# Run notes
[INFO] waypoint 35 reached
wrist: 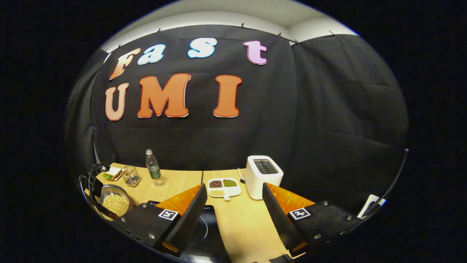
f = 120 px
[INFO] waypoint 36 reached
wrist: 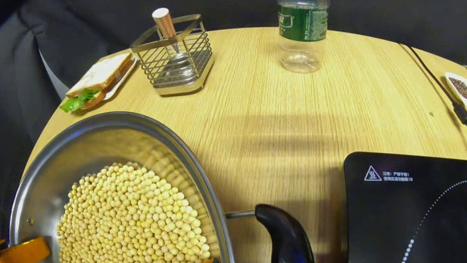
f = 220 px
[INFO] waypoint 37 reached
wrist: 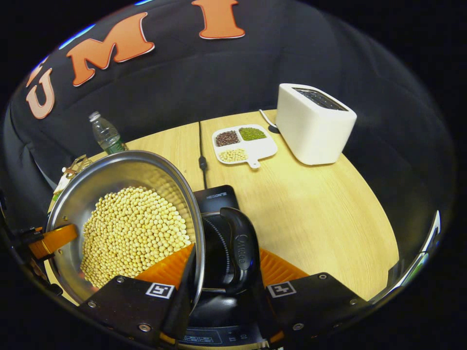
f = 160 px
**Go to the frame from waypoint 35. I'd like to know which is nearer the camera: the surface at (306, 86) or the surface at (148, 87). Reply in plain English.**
Measured from the camera, the closer of the surface at (306, 86) and the surface at (148, 87) is the surface at (148, 87).

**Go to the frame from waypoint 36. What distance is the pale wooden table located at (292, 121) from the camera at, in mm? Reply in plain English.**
The camera is separated from the pale wooden table located at (292, 121) by 236 mm.

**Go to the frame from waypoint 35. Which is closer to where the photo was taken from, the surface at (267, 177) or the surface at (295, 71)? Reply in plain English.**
Weighing the surface at (267, 177) against the surface at (295, 71) for camera distance, the nearer is the surface at (267, 177).

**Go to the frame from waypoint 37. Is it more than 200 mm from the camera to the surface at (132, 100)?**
Yes

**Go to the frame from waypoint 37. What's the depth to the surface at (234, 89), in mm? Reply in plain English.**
The distance between the camera and the surface at (234, 89) comes out to 460 mm.

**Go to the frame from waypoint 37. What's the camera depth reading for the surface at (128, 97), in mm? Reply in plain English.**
The estimated depth of the surface at (128, 97) from the camera is 396 mm.

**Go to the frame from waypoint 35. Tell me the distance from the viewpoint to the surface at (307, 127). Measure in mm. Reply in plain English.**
The surface at (307, 127) has a depth from the camera of 664 mm.

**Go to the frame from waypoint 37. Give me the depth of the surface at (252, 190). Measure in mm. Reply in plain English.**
The distance between the lens and the surface at (252, 190) is 311 mm.

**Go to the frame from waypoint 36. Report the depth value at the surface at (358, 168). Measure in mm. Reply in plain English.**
The camera sees the surface at (358, 168) at a depth of 135 mm.

